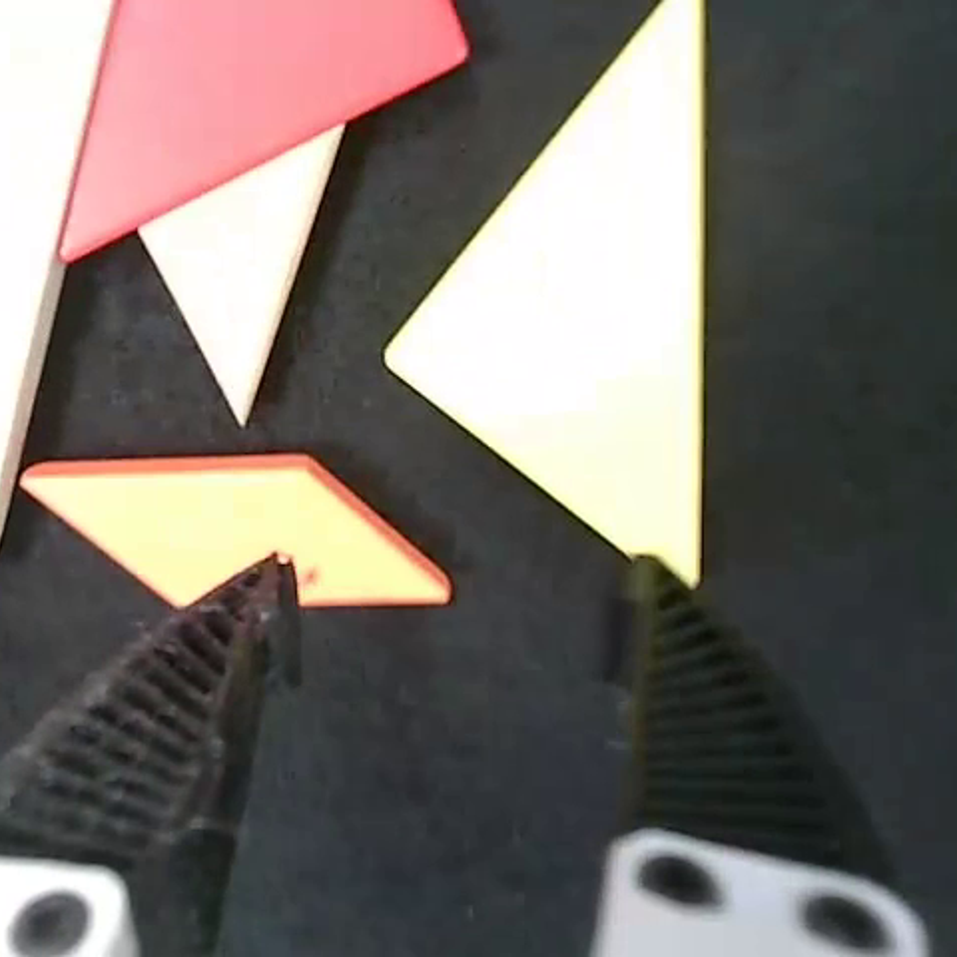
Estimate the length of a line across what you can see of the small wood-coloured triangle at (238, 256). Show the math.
True size: about 2.4 cm
Endpoints: (144, 225), (293, 275)
Size in the image = sqrt((293 - 144)^2 + (275 - 225)^2) = 157 px
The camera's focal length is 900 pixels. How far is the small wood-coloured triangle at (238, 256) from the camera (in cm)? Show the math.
Depth = focal length * true size / size in the image = 900 * 2.4 / 157 = 13.8 cm
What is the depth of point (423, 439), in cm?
15.1
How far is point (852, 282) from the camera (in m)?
0.142
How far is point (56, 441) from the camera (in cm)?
15.4
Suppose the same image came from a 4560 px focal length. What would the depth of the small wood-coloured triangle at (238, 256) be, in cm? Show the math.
Depth = focal length * true size / size in the image = 4560 * 2.4 / 157 = 69.7 cm
